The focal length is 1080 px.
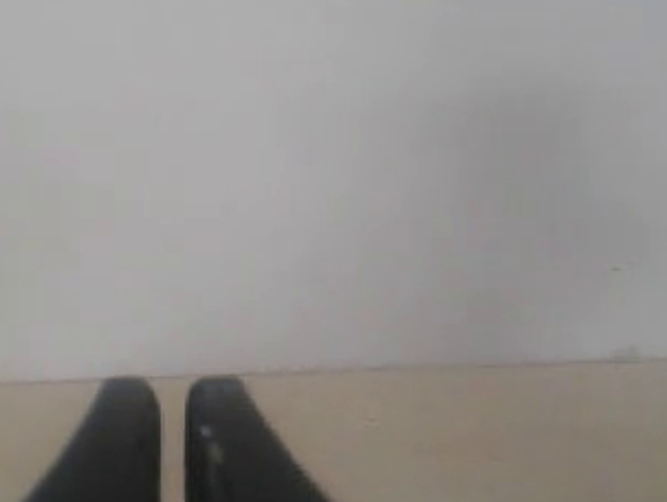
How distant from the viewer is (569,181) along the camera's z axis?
685mm

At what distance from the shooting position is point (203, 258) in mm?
674

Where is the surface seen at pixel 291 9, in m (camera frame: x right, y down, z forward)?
(-0.024, -0.140, 0.626)

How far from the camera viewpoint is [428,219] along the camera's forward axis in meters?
0.683

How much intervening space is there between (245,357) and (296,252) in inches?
3.16

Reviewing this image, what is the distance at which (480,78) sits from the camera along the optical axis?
65.3cm

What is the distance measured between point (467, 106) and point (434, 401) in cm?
18.0

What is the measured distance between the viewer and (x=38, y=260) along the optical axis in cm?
65.9

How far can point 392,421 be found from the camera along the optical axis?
2.161ft

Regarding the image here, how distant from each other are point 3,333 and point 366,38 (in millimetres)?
292

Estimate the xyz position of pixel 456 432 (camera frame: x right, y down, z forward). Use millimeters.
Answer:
(69, 104, 648)

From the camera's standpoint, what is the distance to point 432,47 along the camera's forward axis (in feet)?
2.109

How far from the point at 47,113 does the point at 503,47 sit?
0.270 metres

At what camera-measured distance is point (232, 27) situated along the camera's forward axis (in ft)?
2.051

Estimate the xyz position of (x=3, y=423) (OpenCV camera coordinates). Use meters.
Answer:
(-0.202, 0.107, 0.650)

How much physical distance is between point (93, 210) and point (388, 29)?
0.207 metres

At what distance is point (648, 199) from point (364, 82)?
0.624 feet

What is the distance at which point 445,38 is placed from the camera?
2.106ft
